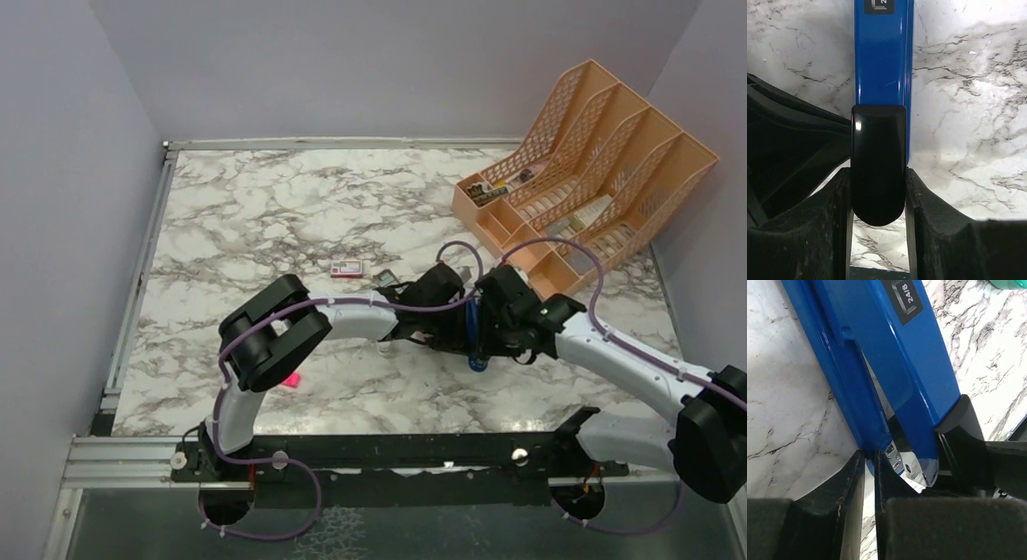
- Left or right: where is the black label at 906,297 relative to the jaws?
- Right, as far as I can tell.
